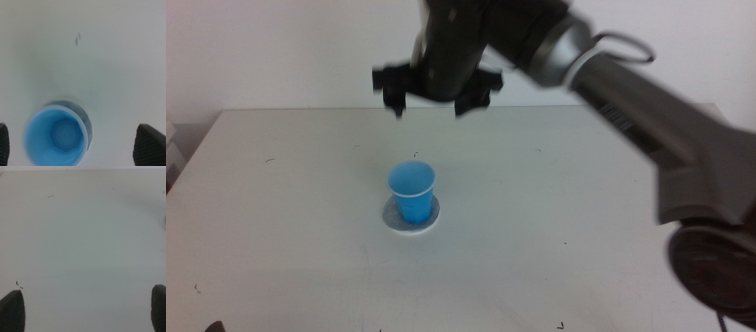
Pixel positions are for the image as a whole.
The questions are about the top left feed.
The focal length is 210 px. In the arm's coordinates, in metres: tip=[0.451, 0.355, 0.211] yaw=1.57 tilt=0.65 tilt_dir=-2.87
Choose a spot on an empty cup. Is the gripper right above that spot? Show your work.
Empty cup: at (56, 141)
Where the gripper would land: (91, 141)
Offset right in the picture: about -0.047 m
Offset up in the picture: about 0.001 m
Picture right, in the arm's axes = (cos(yaw), sin(yaw)) = (cos(1.57), sin(1.57)) = (0.001, 1.000)
Picture up, in the arm's axes = (-sin(yaw), cos(yaw)) = (-1.000, 0.001)
Move = offset right * picture right + offset up * picture up = -0.047 * (0.001, 1.000) + 0.001 * (-1.000, 0.001) = (-0.001, -0.047) m
Target = tip + move = (0.451, 0.355) + (-0.001, -0.047) = (0.450, 0.308) m
Distance to move = sqrt((-0.001)^2 + (-0.047)^2) = 0.047 m
Lined up (within 0.02 m)? 0.047 >= 0.02, so no
